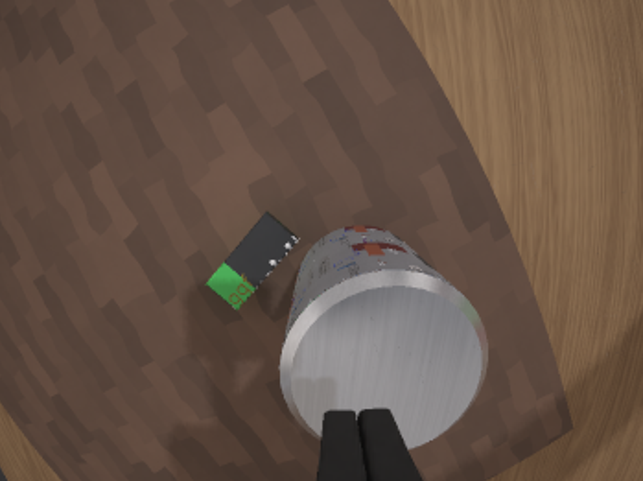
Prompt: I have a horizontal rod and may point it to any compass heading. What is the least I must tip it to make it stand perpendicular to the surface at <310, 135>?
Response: ~90 deg.

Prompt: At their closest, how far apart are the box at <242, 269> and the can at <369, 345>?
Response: ~0.9 centimeters.

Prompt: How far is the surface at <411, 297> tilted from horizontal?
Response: ~1 deg.

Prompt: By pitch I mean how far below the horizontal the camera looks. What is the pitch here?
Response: ~80 deg.

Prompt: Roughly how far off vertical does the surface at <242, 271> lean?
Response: ~90 deg.

